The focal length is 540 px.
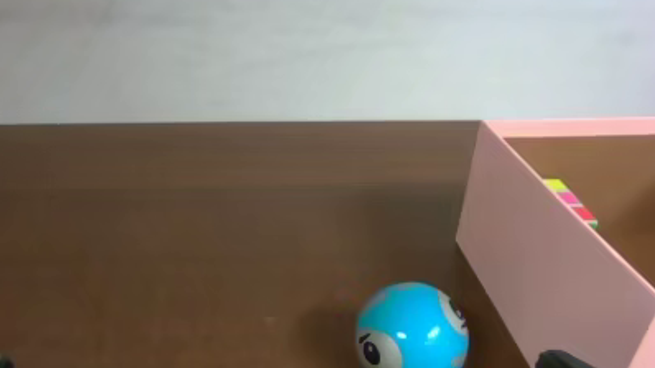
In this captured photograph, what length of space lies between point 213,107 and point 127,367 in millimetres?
368

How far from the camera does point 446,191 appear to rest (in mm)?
500

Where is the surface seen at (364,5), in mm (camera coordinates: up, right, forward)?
(189, 38, 576)

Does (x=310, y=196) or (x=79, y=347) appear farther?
(x=310, y=196)

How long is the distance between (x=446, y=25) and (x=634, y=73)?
23.9 cm

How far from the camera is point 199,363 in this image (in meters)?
0.304

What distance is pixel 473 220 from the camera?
0.402 metres

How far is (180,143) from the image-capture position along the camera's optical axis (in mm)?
560

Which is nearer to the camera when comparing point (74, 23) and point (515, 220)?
point (515, 220)

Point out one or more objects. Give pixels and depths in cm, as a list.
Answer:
- container (558, 268): 29.8 cm
- blue ball (412, 337): 26.7 cm

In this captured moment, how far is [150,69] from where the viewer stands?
1.896 ft

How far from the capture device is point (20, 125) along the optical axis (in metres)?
0.578

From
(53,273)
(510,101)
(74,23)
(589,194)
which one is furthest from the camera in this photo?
(510,101)

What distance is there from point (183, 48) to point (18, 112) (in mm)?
207

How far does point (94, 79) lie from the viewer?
575 millimetres

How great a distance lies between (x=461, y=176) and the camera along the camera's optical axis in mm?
527

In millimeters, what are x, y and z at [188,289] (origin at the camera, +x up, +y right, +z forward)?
(-73, -96, 359)

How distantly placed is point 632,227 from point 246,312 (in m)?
0.309
